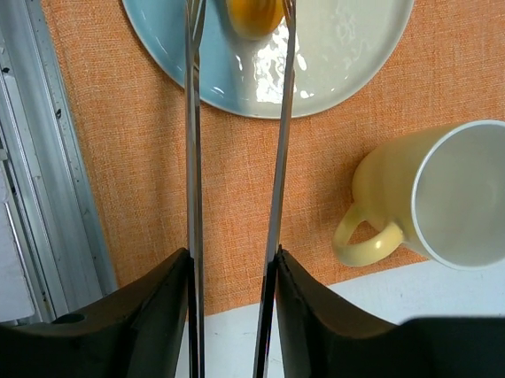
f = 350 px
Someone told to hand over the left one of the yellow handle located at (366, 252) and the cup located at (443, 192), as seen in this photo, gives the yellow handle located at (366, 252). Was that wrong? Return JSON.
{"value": "no"}
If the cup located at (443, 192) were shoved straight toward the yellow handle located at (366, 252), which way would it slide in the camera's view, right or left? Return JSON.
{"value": "left"}
